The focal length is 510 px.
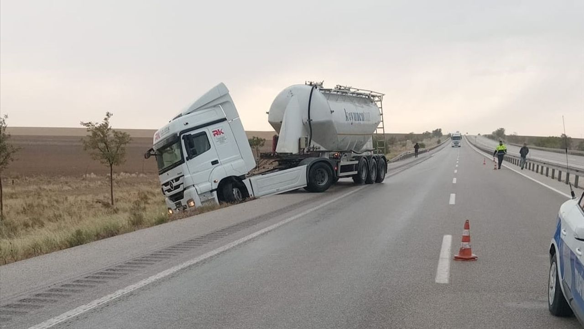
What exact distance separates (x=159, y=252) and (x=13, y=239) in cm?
642

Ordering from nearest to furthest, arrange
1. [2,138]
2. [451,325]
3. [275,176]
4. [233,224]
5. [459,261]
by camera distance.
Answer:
[451,325]
[459,261]
[233,224]
[275,176]
[2,138]

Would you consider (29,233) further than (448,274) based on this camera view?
Yes

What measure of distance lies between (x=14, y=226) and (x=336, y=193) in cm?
1074

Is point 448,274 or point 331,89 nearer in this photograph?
point 448,274

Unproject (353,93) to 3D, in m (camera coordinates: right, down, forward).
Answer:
(2.56, -2.93, 21.03)

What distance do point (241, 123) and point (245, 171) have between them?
5.03 ft

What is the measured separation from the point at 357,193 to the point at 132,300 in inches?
508

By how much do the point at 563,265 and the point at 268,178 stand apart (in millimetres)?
12851

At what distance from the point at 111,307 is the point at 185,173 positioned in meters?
9.75

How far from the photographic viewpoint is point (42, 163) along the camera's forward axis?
59812 millimetres

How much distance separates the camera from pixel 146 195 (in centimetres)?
2823

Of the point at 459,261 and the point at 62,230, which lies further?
the point at 62,230

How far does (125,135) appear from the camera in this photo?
2716 cm

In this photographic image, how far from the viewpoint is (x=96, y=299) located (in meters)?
5.70

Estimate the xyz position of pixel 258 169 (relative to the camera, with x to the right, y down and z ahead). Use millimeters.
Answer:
(-1214, 187, 18172)

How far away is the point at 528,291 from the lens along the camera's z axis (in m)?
5.71

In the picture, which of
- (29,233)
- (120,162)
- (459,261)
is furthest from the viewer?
(120,162)

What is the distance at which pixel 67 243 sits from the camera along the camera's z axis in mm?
9773

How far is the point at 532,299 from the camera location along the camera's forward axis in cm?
538

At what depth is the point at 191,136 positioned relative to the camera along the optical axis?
1512cm

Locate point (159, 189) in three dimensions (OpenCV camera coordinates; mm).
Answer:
(-8573, 1608, 32906)

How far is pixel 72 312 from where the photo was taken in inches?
207
